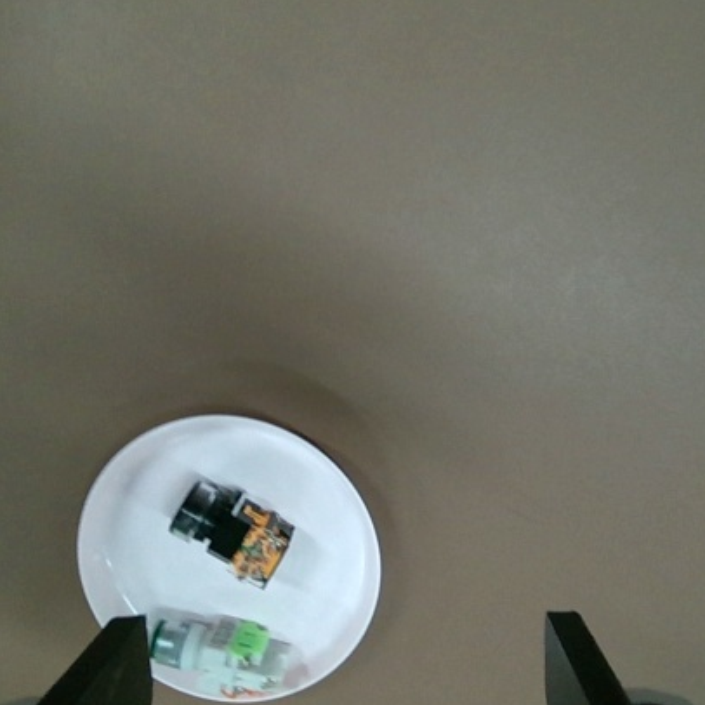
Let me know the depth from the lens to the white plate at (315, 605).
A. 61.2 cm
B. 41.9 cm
B.
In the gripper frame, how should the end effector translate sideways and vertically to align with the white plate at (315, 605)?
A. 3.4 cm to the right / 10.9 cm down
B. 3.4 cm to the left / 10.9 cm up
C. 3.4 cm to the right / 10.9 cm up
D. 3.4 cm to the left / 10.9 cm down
D.
